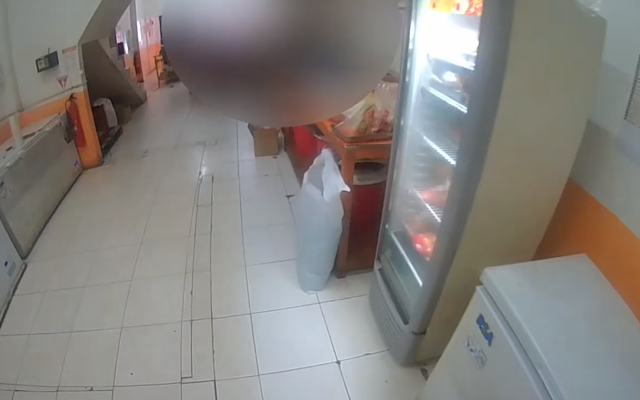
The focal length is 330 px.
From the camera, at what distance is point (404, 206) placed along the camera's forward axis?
1.488 m

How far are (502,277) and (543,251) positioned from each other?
0.492m

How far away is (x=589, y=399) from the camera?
17.26 inches

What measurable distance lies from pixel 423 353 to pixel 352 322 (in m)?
0.452

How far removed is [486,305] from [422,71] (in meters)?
0.863

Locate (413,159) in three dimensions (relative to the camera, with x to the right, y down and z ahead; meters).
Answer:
(0.395, -0.178, 1.372)

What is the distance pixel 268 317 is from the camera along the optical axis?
67.05 inches

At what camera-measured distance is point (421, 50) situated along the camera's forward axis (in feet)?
3.694

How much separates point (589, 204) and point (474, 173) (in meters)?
0.530

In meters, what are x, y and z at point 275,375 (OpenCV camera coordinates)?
(-0.215, 0.822, 1.397)

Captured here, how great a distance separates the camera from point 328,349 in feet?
4.991

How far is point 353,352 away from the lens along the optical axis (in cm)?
150.9

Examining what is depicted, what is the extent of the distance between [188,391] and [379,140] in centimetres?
153.6

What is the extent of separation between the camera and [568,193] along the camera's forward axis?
952 millimetres

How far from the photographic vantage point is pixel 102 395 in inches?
44.91

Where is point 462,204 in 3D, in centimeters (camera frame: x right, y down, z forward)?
(43.8, 0.5, 95.8)

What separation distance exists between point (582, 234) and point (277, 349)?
147.1 centimetres

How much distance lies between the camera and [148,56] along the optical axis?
726.4 cm
